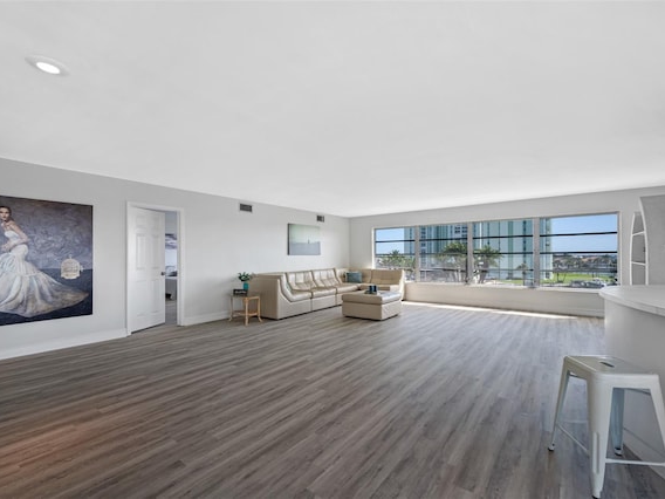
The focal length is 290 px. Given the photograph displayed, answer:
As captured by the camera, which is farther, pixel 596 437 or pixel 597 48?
pixel 597 48

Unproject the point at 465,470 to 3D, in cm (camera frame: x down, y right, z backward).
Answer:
(135, 81, -180)

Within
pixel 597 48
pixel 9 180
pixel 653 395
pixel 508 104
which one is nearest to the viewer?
pixel 653 395

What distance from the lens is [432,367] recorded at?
3459 mm

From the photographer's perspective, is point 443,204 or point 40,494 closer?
point 40,494

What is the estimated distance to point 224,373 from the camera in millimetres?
3348

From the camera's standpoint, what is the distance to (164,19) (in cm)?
161

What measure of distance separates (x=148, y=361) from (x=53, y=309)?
1774 millimetres

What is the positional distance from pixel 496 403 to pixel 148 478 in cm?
269

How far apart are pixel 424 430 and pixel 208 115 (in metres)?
3.21

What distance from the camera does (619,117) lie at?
276 cm

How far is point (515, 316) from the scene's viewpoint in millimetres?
6202

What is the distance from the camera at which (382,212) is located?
902 cm

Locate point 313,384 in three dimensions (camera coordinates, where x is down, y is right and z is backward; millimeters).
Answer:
(1380, -199, -3013)

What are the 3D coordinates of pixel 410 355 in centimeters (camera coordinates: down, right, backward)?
(139, 102, -387)

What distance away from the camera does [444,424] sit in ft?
7.53

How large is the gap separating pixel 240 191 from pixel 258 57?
13.9 ft

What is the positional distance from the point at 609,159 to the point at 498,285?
418cm

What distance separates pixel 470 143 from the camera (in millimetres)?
3406

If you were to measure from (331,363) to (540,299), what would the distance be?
584 cm

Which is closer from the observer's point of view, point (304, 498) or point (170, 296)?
point (304, 498)

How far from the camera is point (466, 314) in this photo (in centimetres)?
653

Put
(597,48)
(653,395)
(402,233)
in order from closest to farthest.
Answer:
(653,395) < (597,48) < (402,233)
